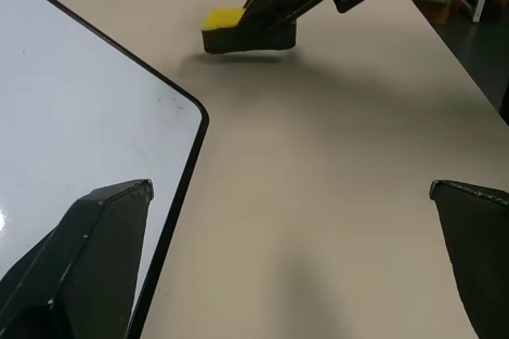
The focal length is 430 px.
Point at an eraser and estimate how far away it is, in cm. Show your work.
Pixel: (225, 17)
Edge pixels: (204, 20), (241, 17)
Apparent size = √((241 - 204)² + (20 - 17)²) = 37 px
Real size ≈ 2.8 cm
Depth = focal length × real size / apparent size = 430 × 2.8 / 37 = 32.5 cm
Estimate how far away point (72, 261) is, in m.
0.063
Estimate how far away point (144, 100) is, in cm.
20.3
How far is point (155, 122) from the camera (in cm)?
20.0
